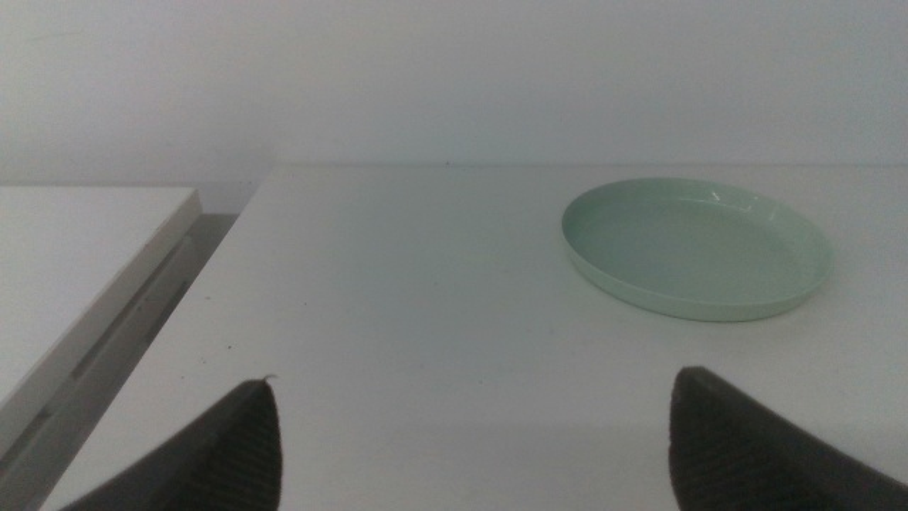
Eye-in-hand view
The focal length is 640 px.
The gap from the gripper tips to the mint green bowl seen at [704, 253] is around three hundred ninety-seven millimetres.
